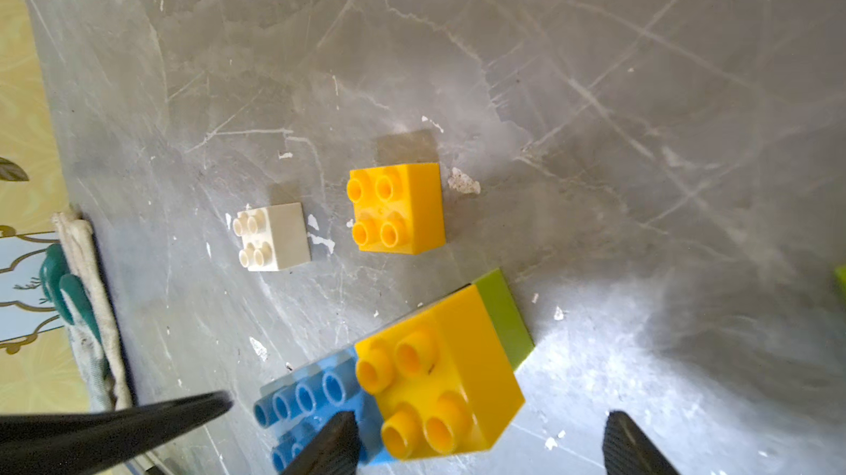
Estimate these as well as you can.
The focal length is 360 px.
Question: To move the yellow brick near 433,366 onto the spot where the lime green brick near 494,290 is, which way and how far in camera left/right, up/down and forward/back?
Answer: 0.017 m to the right, then 0.012 m up, then 0.035 m forward

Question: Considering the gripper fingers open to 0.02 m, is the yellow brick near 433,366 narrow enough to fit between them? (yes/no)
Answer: no

